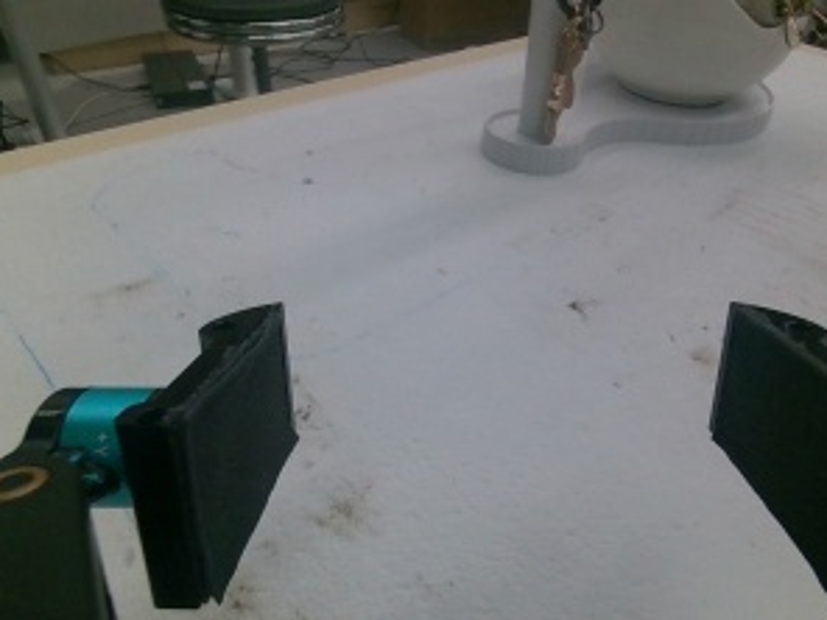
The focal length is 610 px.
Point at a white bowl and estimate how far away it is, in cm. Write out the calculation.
Pixel: (685, 48)
Opposite edges: (599, 53), (789, 53)
Size in pixels = 789 - 599 = 190 px
Real size ≈ 11.3 cm
Distance = focal length · real size / size in pixels = 610 · 11.3 / 190 = 36.3 cm
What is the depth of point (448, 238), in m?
0.28
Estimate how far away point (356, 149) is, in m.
0.34
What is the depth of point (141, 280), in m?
0.24
